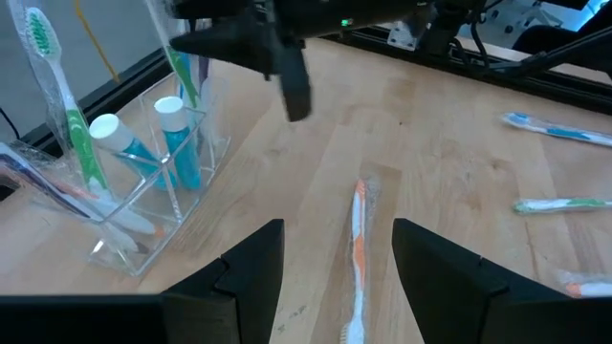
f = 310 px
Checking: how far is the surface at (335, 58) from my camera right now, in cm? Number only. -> 52.5
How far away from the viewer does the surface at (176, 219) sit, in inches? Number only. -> 11.3
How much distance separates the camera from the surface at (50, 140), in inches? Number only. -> 12.2
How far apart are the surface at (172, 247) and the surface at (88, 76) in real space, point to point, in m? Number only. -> 2.034
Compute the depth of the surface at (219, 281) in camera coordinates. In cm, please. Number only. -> 6.4
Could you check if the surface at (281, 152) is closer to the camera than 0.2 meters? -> No.
